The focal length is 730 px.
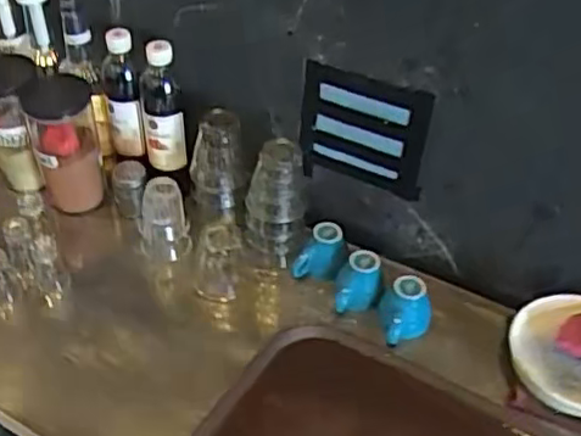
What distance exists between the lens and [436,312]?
3.055 ft

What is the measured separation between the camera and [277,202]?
3.000 feet

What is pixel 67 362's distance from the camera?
0.896m

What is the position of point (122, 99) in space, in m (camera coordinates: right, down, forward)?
(-0.229, -0.160, 0.980)

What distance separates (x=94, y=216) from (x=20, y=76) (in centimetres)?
22.2

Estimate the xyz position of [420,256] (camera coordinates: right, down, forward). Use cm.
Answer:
(16.4, 5.2, 97.0)

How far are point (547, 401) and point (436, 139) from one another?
1.007 feet

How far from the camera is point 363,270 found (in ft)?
2.998

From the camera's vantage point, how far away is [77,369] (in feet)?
2.906

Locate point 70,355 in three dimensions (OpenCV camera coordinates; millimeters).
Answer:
(-287, 178, 906)

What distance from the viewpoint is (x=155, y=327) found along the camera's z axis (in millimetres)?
949

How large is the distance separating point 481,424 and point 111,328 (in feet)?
1.551

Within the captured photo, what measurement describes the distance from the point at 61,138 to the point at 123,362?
1.046ft

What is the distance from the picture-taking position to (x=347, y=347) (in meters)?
0.883

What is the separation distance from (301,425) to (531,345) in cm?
28.1

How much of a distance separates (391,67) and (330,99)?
0.279 feet

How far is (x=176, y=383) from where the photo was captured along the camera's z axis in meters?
0.857

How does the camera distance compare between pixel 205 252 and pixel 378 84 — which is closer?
pixel 378 84

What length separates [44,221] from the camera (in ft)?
3.314
